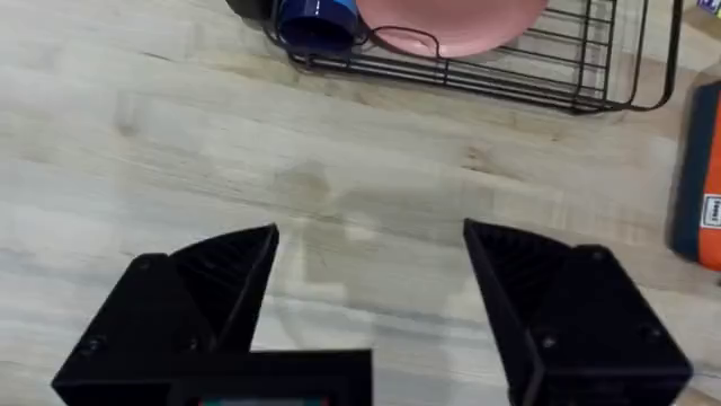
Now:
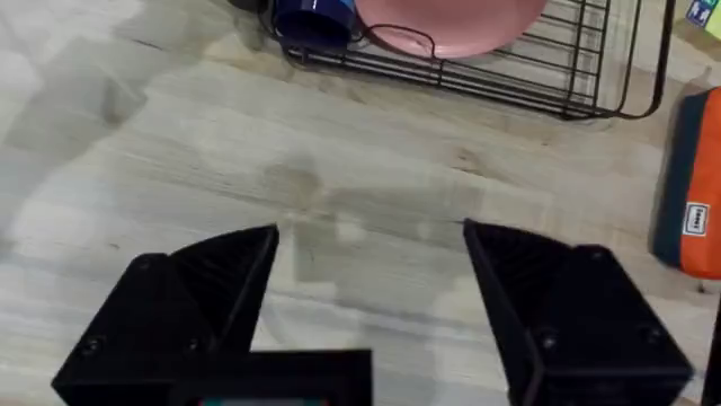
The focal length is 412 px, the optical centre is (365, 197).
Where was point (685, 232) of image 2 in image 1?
[703, 225]
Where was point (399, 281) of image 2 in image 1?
[411, 282]
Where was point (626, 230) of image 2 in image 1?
[642, 225]
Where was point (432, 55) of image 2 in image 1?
[436, 55]
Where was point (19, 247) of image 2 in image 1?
[36, 257]
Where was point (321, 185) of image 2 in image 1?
[330, 188]
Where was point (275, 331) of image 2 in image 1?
[293, 334]
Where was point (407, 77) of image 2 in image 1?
[412, 78]
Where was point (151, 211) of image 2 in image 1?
[164, 219]
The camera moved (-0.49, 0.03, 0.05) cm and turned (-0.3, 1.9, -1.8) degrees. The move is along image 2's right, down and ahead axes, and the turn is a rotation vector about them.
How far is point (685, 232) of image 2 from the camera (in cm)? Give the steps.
In image 1: (703, 225)
Lens distortion: small
With the camera's turn undone = (703, 225) rotated by (0.3, -1.9, 1.8) degrees = (680, 232)
Shift in x = 680 - 685 = -5 px, too small to triangulate
Depth ≈ 46.4 cm
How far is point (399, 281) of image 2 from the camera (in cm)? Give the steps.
In image 1: (411, 282)
Lens distortion: small
With the camera's turn undone = (411, 282) rotated by (0.3, -1.9, 1.8) degrees = (395, 281)
Shift in x = 395 - 399 = -4 px, too small to triangulate
Depth ≈ 45.7 cm
